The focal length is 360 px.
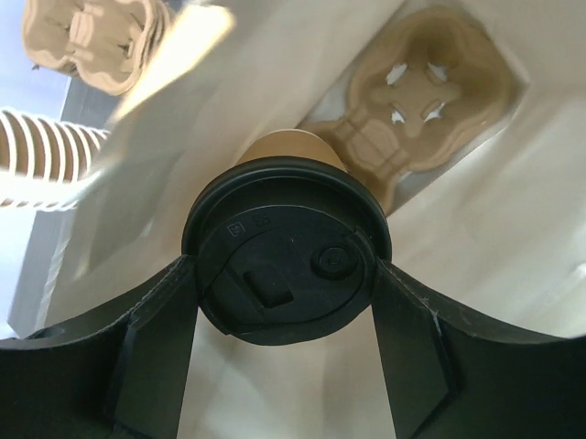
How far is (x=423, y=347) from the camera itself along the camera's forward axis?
9.1 centimetres

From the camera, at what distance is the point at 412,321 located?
9.8 cm

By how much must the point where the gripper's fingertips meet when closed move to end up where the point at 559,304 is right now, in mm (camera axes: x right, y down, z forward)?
(218, 49, 138)

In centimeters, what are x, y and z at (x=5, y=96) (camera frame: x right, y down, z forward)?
(-40.2, -17.4, 49.5)

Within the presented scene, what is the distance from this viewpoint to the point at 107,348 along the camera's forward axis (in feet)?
0.233

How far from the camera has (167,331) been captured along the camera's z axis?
105mm

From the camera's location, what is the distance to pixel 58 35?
44.0cm

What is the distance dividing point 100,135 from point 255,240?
315mm

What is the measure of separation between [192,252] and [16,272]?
66.2 cm

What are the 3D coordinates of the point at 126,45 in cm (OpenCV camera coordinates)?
(-18.9, -19.9, 40.2)

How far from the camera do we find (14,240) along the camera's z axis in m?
0.599

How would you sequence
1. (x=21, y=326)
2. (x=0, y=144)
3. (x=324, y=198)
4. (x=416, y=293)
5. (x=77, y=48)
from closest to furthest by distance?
(x=416, y=293) < (x=324, y=198) < (x=0, y=144) < (x=77, y=48) < (x=21, y=326)

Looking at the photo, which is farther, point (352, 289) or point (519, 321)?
point (519, 321)

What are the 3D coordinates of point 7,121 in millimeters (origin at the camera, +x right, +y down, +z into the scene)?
(-233, -82, 290)

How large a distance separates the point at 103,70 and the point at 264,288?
357mm

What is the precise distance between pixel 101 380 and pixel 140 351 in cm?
1.8

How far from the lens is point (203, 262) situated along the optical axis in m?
0.141

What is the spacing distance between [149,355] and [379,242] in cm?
9.4

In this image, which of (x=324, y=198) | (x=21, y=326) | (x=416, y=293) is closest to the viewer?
(x=416, y=293)

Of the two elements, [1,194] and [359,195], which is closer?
[359,195]

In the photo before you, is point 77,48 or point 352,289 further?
point 77,48

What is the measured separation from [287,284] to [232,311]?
2.8 cm

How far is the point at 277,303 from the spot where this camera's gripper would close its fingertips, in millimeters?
18

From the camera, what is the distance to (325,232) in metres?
0.135

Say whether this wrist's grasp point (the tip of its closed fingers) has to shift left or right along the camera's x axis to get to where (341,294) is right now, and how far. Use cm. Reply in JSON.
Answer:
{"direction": "right", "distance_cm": 2.3}

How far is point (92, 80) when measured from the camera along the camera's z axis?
37.6cm

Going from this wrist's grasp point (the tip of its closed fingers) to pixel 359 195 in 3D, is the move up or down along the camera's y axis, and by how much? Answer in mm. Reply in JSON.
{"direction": "up", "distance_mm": 28}
